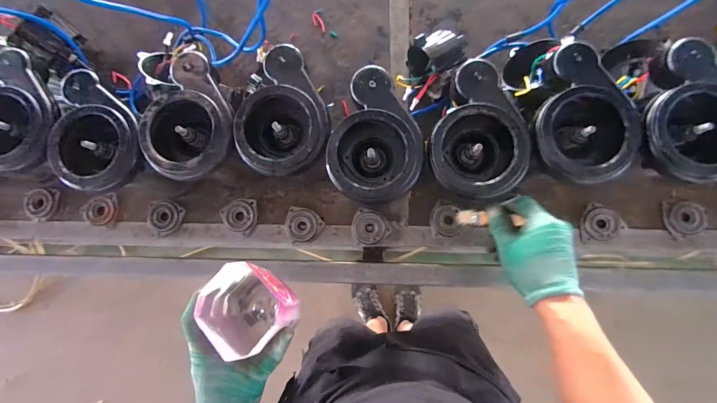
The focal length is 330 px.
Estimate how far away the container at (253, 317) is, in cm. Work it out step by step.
Endpoints: (206, 337), (279, 278)
True size ≈ 10.8 cm
Size in pixels = √((279 − 206)² + (337 − 278)²) = 94 px
Distance from the camera = focal length × true size ÷ size in pixels = 330 × 10.8 ÷ 94 = 37.9 cm
